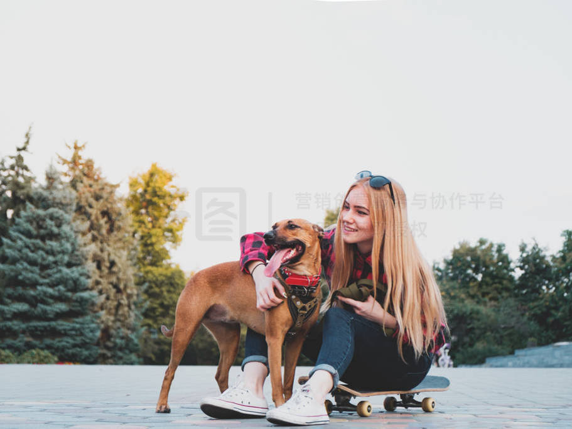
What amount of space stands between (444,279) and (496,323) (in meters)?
5.13

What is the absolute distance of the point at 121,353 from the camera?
19.3m

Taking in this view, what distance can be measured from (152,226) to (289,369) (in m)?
24.7

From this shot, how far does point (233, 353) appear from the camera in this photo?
360cm

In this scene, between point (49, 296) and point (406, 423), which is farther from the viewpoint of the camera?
point (49, 296)

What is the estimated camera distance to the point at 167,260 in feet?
88.4

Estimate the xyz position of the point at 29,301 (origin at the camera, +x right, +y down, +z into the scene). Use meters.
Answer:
(-7.56, 2.56, 17.10)

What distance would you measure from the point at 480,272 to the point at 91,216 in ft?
75.8

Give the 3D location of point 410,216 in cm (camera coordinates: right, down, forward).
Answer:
(71, 1, 327)

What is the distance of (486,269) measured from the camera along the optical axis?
33860 millimetres

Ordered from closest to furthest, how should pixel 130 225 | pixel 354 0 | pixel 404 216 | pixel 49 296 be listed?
pixel 404 216
pixel 354 0
pixel 49 296
pixel 130 225

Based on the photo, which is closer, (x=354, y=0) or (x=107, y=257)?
(x=354, y=0)

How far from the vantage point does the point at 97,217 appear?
798 inches

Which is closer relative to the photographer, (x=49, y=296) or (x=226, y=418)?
(x=226, y=418)

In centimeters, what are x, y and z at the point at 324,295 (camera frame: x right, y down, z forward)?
(149, 309, 2200)

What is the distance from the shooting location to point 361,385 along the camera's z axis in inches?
128

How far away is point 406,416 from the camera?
311 centimetres

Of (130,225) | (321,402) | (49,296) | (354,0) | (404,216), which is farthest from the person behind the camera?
(130,225)

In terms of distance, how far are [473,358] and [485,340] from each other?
4.89ft

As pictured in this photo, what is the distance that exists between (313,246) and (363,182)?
1.45 ft

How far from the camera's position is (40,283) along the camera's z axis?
1723cm

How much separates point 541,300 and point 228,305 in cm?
2739

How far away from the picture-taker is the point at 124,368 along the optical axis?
12.3 metres
